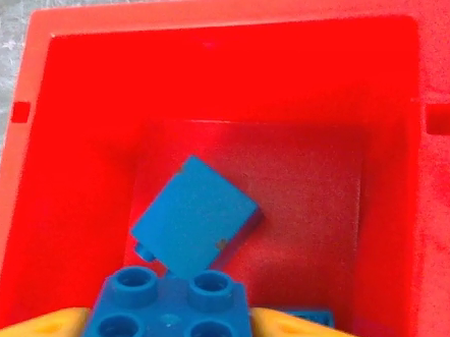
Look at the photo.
Pushing it away from the image centre, which direction does the red bin near (85,69) go: left or right?
a: right
b: left
-> b
If this photo were printed as a transparency, would the red bin near (85,69) appear on the right or left when viewed face-up?
a: right
b: left
-> b
